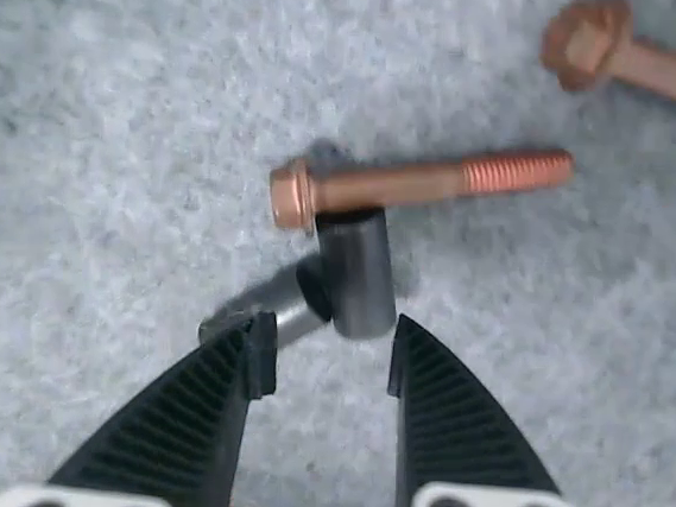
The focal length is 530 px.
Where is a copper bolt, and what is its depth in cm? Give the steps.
Pixel: (417, 185)
Edge pixels: (271, 195), (564, 182)
Span in the image = sqrt((564 - 271)^2 + (195 - 182)^2) = 293 px
Real span ≈ 7.3 cm
Depth = focal length * real span / span in the image = 530 * 7.3 / 293 = 13.2 cm
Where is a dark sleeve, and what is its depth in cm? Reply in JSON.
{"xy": [357, 273], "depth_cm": 13.6}
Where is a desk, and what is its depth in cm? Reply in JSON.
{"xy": [73, 138], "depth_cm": 13.7}
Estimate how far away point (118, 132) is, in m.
0.14
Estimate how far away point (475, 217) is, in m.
0.15
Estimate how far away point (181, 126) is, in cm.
13.6
